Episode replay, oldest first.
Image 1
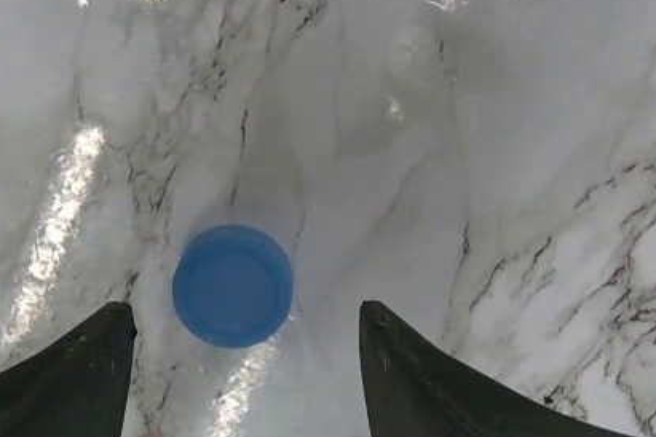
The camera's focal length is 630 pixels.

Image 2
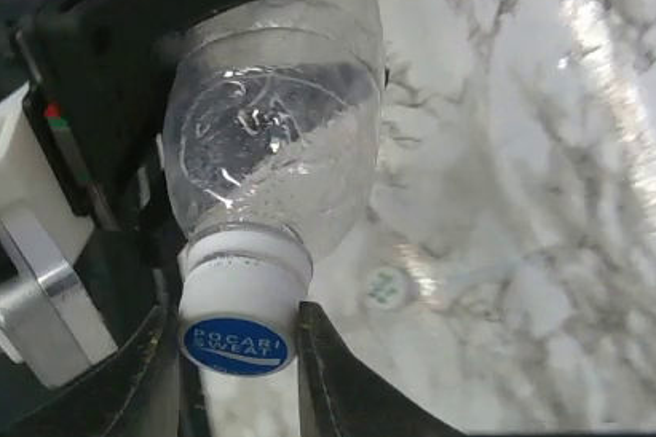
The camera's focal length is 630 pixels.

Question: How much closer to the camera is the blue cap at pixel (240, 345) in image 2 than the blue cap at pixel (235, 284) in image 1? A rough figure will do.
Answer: 1 inch

